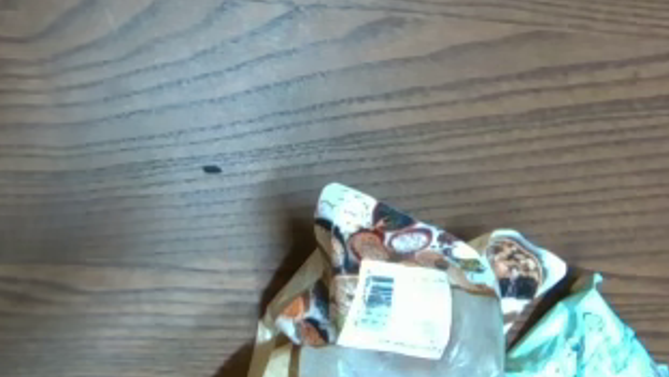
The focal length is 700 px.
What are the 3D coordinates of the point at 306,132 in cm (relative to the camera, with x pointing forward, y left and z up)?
(33.3, 1.4, 2.7)

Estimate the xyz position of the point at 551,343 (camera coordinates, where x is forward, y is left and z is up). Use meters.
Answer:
(0.375, -0.107, -0.078)

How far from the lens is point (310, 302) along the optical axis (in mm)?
304

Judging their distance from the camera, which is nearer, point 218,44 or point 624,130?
point 218,44

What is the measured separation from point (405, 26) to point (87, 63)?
6.06 inches

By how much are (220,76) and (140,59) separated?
0.037m

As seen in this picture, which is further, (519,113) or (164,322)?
(519,113)

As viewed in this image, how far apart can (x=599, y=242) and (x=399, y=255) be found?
15.2cm

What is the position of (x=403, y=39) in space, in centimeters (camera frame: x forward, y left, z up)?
(34.8, -3.2, 7.3)

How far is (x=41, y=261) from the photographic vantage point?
11.48 inches

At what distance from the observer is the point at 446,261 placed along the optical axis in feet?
1.030

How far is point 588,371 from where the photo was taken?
37.4 cm

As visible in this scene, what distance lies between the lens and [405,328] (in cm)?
30.1

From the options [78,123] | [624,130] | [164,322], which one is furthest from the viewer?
[624,130]

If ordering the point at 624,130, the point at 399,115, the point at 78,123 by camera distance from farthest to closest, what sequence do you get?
the point at 624,130 → the point at 399,115 → the point at 78,123

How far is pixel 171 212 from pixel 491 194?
16.5cm

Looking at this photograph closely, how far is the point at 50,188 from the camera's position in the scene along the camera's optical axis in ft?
0.955

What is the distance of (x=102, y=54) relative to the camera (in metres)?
0.295

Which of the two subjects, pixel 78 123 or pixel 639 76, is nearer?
pixel 78 123

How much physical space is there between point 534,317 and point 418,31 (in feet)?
0.531

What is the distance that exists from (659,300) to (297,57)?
24.6cm

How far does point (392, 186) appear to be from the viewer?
0.352 meters

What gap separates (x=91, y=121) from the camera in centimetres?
29.6
